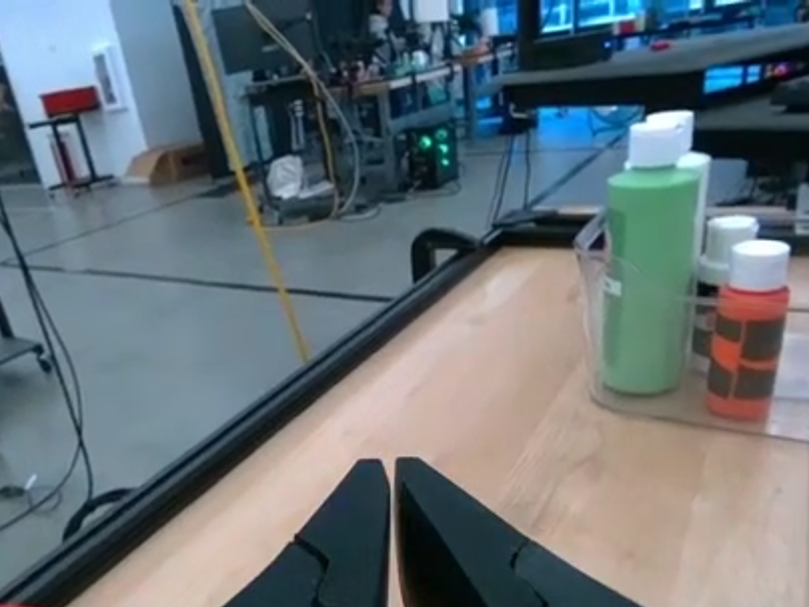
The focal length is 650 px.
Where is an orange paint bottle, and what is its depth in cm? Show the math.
Location: (747, 339)
Edges: (734, 417), (764, 241)
Size in the image = sqrt((764 - 734)^2 + (417 - 241)^2) = 179 px
True size: about 10.1 cm
Depth = focal length * true size / size in the image = 650 * 10.1 / 179 = 36.7 cm
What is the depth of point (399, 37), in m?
4.663
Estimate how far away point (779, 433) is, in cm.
36.9
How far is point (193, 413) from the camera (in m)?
2.277
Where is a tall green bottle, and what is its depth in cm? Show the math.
Location: (649, 277)
Edges: (643, 394), (657, 122)
Size in the image = sqrt((657 - 643)^2 + (394 - 122)^2) = 272 px
True size: about 16.3 cm
Depth = focal length * true size / size in the image = 650 * 16.3 / 272 = 39.0 cm
